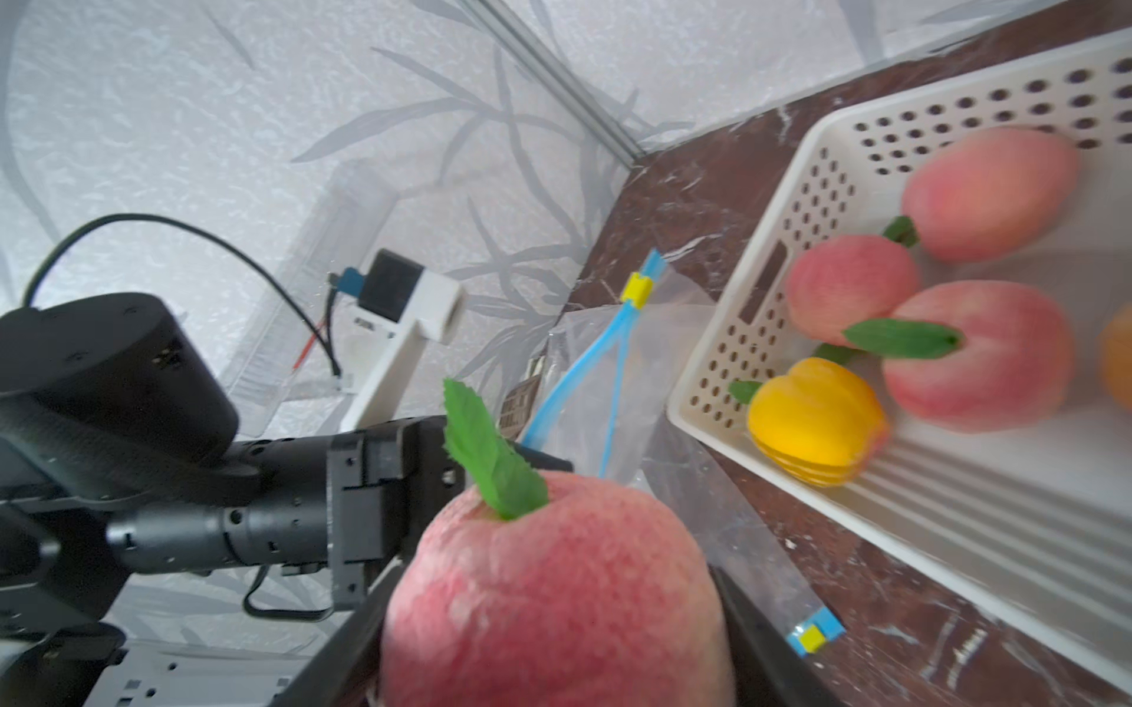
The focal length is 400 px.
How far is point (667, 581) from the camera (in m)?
0.066
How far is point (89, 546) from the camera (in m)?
0.170
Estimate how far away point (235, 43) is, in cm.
50.4
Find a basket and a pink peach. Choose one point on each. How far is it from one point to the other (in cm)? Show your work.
Basket: at (1000, 511), depth ≈ 21.3 cm
Pink peach: at (992, 386), depth ≈ 19.0 cm
Difference in the image plane ≈ 7.0 cm
Depth difference = 21.3 - 19.0 = 2.3 cm
Distance = √(difference in the image plane² + depth difference²) = √(7.0² + 2.3²) = 7.4 cm
